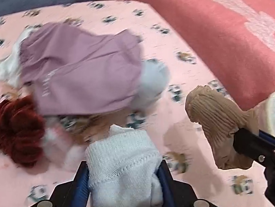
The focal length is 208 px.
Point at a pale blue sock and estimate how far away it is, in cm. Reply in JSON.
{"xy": [123, 189], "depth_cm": 9.8}
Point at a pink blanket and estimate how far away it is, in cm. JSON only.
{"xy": [220, 20], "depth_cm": 39.6}
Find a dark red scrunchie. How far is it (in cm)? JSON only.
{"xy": [18, 132], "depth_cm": 17.4}
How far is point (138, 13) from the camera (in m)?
0.412
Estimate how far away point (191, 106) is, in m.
0.177
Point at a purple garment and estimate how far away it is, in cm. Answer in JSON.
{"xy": [83, 74], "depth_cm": 17.5}
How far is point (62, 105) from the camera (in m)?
0.172
